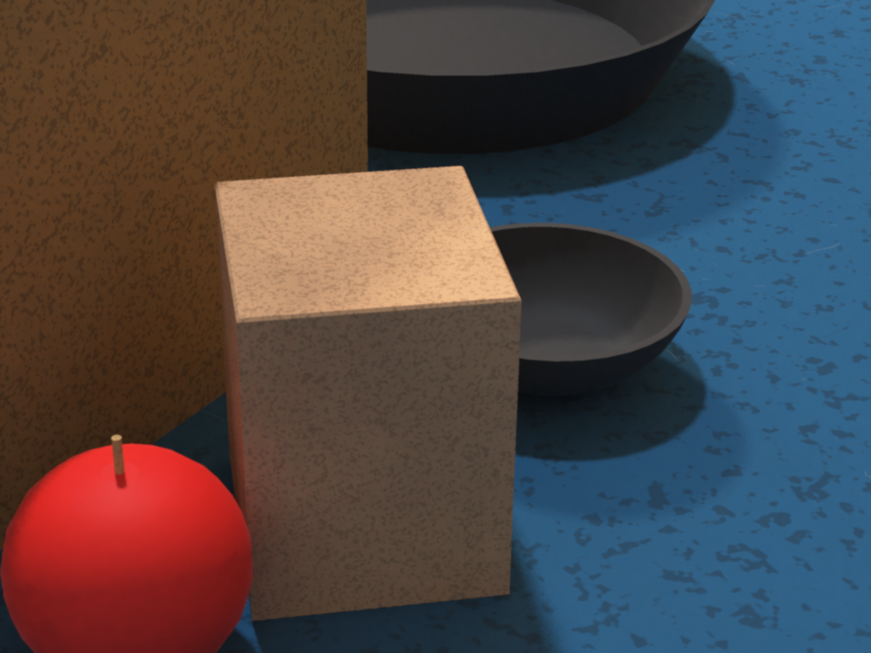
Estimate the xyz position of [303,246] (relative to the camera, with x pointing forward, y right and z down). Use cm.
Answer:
(47.6, -3.5, -2.1)

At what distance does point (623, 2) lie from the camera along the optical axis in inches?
34.23

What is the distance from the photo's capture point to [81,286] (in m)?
0.514

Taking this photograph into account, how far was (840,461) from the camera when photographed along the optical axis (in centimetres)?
56.1

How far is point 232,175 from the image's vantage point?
56.0 cm

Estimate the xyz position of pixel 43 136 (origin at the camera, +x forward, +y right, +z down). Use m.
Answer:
(0.482, -0.105, -0.051)

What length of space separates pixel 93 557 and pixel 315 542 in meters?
0.069

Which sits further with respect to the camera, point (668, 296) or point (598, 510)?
point (668, 296)

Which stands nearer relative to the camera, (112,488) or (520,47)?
(112,488)

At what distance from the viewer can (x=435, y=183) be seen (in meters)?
0.510

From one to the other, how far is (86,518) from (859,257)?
34.8 centimetres

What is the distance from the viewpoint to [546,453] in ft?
1.845

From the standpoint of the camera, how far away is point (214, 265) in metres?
0.565

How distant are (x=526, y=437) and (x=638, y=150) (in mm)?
223

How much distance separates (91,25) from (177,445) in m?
0.142

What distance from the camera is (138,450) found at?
0.460 meters

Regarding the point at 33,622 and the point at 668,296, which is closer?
the point at 33,622
